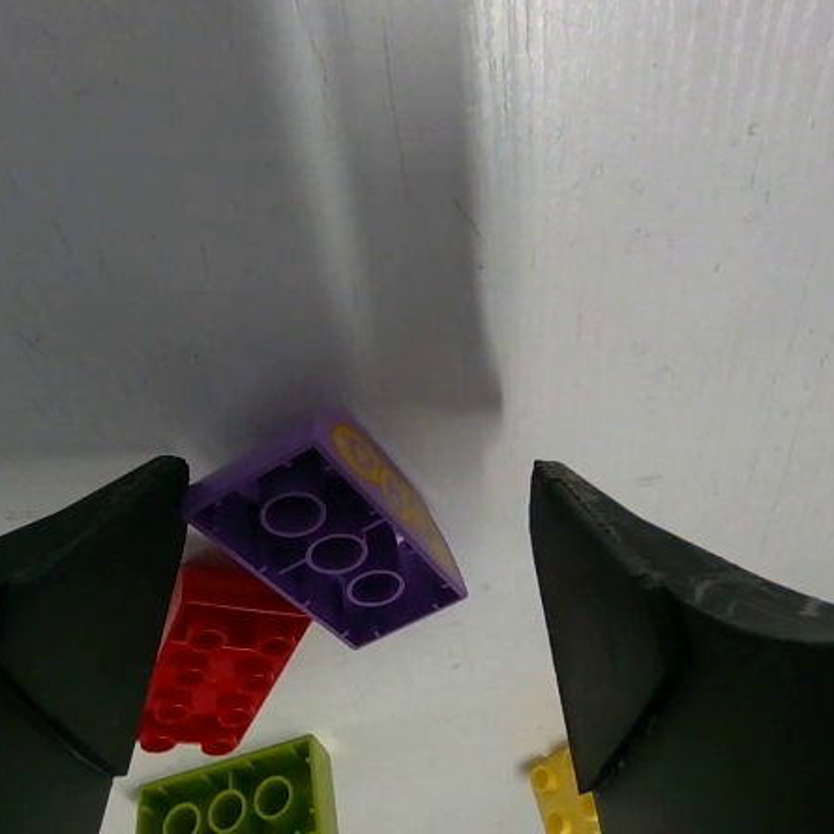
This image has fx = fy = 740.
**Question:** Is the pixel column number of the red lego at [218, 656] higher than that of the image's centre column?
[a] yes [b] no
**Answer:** b

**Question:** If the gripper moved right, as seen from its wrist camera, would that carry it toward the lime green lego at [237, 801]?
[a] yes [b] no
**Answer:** b

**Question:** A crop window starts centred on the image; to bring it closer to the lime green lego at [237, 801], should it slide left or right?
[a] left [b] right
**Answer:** a

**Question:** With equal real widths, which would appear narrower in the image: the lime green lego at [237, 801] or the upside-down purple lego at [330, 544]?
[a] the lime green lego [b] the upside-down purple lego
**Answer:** a

